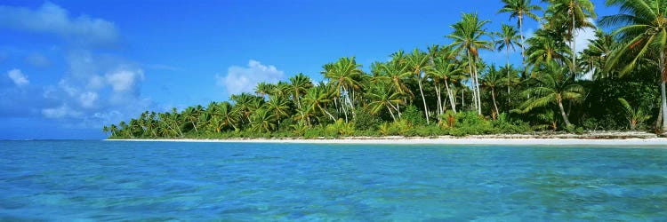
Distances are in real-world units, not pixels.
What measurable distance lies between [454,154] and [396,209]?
1355 centimetres

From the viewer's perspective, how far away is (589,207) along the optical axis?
6.09m

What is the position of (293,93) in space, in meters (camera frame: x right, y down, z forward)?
(-6.61, -2.83, 69.31)

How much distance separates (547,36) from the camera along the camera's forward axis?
4138 centimetres

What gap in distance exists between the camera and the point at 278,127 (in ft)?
227

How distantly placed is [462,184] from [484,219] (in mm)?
3432

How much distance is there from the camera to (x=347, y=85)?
184 ft

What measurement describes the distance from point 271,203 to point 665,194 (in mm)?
6546

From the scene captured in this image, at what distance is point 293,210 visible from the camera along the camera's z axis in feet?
20.9

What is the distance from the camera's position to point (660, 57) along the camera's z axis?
26453mm

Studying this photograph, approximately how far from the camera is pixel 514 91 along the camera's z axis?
4381 centimetres

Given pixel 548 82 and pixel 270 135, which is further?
pixel 270 135

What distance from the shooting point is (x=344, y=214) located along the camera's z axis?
5977mm

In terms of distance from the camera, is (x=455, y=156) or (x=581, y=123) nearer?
(x=455, y=156)

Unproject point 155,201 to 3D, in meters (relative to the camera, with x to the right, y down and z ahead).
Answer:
(-3.11, 1.57, 7.39)

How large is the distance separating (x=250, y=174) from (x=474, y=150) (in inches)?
570

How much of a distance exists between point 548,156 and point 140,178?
14556 mm

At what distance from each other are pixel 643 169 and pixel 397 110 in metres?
44.1

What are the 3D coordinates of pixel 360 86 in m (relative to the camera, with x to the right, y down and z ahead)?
(3.57, -3.22, 55.84)

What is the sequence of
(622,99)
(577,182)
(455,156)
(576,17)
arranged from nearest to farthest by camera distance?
(577,182) → (455,156) → (622,99) → (576,17)

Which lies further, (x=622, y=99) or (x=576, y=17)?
(x=576, y=17)

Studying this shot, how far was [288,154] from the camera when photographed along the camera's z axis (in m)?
23.6

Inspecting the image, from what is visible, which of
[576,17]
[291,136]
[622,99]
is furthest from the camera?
[291,136]
